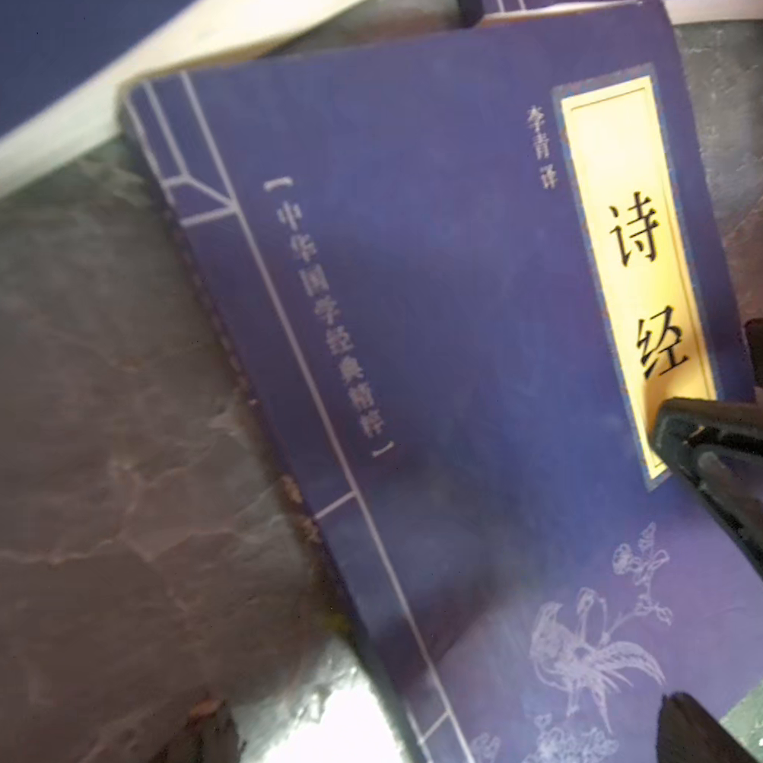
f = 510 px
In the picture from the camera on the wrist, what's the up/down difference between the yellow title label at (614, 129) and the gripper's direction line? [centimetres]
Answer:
Estimate: 9.3 centimetres up.
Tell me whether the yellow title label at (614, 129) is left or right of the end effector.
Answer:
For the yellow title label at (614, 129), it's right.
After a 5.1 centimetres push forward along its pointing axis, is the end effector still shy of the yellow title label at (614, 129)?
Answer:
yes
